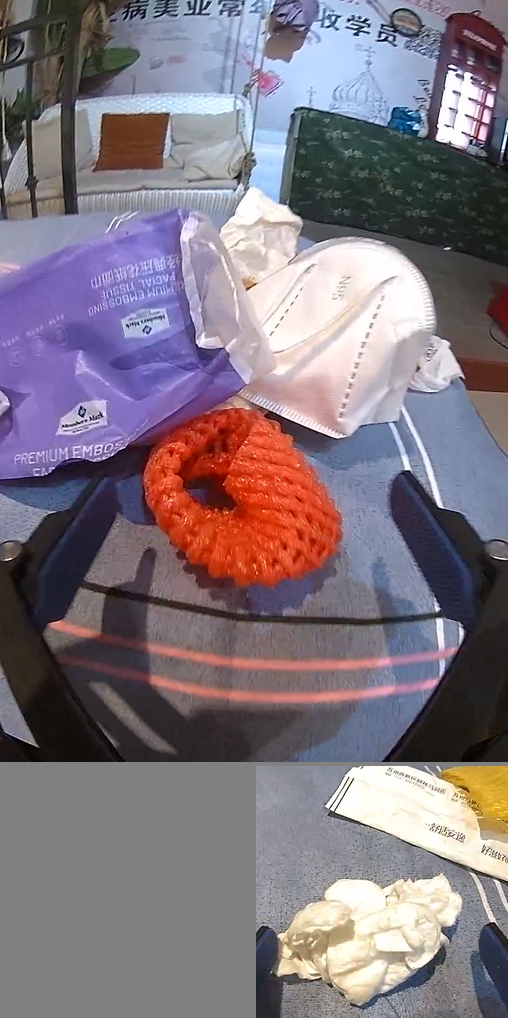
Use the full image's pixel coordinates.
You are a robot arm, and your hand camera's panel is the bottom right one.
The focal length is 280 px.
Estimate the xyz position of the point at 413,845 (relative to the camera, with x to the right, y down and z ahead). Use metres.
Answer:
(0.020, -0.029, 0.170)

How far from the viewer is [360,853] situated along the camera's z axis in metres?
0.171

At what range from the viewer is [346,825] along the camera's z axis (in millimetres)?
185

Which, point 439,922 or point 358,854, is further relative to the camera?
point 358,854

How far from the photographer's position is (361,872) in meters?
0.162

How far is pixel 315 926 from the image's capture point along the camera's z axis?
102 mm

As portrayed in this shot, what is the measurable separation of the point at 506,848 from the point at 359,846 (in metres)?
0.094

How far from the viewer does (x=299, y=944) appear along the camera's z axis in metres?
0.106

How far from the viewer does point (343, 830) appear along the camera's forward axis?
0.182m

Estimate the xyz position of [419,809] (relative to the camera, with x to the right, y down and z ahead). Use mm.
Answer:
(25, -54, 177)

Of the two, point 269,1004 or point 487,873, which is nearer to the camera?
point 269,1004

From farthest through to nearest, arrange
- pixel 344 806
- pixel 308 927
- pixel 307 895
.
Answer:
1. pixel 344 806
2. pixel 307 895
3. pixel 308 927

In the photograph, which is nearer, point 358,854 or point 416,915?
point 416,915

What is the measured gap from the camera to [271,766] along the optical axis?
8.75 inches

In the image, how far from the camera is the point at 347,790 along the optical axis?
188mm

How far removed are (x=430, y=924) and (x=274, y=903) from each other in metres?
0.089

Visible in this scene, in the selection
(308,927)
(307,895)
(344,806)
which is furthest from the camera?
(344,806)

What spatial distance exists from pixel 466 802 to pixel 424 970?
0.385 ft

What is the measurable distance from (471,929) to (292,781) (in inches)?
7.10

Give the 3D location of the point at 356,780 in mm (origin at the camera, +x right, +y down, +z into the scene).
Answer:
(-19, -82, 190)

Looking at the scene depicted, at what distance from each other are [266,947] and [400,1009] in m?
0.062

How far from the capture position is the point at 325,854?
16.9 centimetres

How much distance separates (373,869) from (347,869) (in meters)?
0.016
